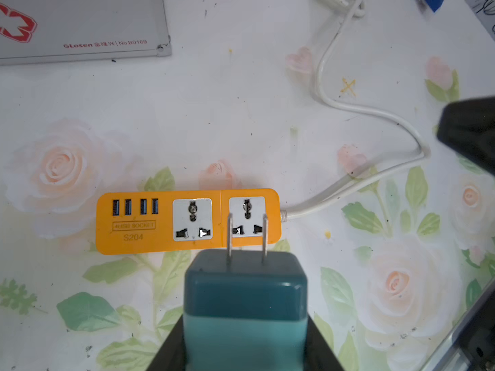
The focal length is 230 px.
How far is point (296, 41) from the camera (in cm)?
28.7
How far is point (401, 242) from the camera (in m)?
0.270
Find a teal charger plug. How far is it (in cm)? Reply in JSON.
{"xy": [244, 319], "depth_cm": 8.4}
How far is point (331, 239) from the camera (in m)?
0.256
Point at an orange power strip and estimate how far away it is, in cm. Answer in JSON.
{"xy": [145, 222], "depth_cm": 19.7}
